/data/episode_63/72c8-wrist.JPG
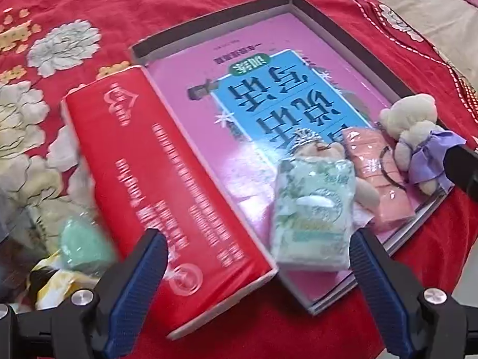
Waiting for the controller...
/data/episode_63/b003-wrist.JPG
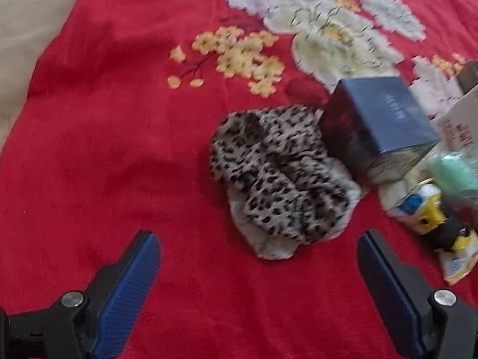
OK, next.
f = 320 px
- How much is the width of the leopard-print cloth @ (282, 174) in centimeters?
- about 8.2 cm
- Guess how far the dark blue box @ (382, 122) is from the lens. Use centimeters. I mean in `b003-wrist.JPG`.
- about 22.9 cm
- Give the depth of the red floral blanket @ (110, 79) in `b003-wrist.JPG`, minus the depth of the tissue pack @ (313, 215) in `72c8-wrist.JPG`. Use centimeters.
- 6.5 cm
